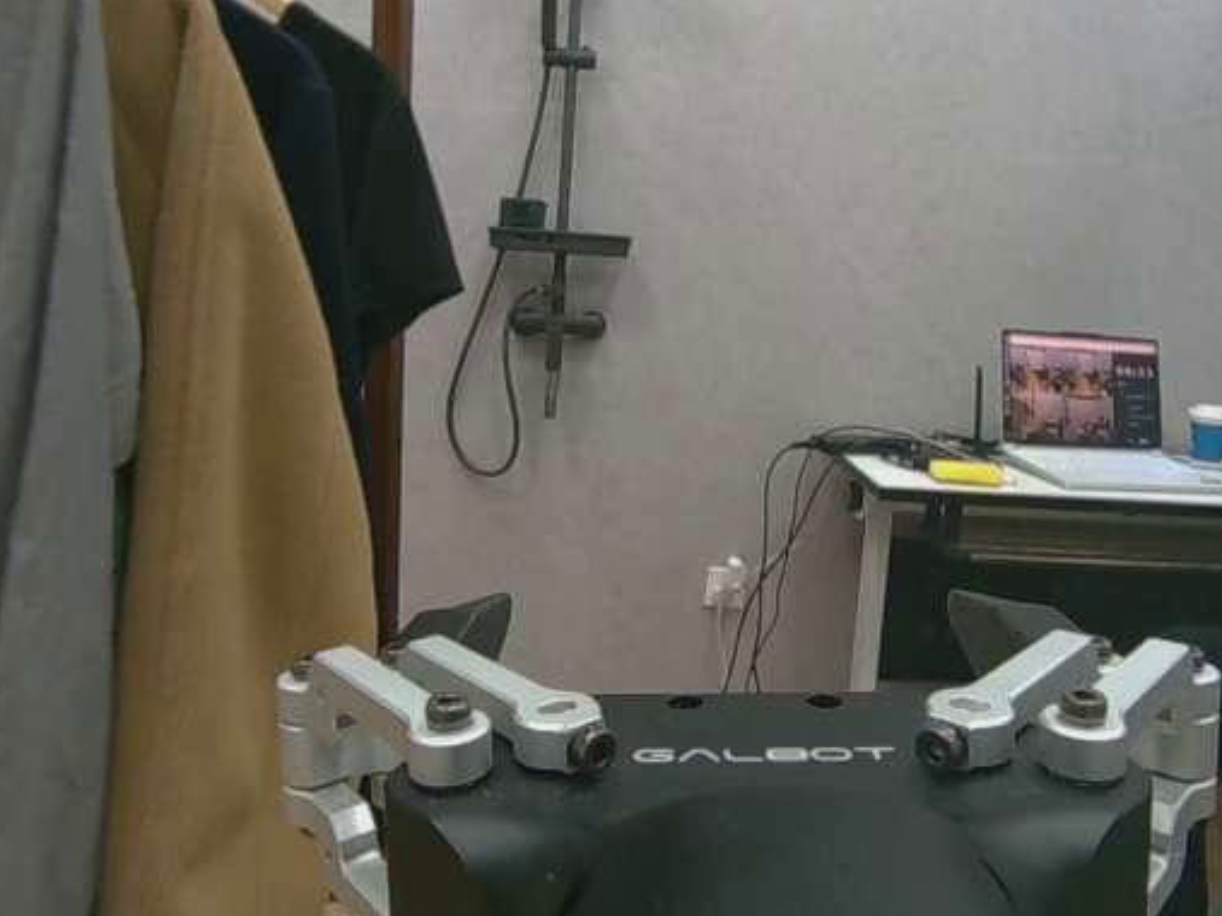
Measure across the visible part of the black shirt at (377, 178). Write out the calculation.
Actual size: about 23.3 cm
Edge pixels: (342, 31), (412, 319)
Size in the image = sqrt((412 - 342)^2 + (319 - 31)^2) = 296 px
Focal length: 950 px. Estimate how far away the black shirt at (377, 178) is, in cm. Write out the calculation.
Distance = focal length * actual size / size in the image = 950 * 23.3 / 296 = 74.8 cm
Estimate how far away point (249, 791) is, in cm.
52.4
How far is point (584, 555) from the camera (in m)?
2.035
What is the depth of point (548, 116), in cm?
191.4
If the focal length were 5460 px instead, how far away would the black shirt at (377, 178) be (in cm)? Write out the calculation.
Distance = focal length * actual size / size in the image = 5460 * 23.3 / 296 = 429.8 cm
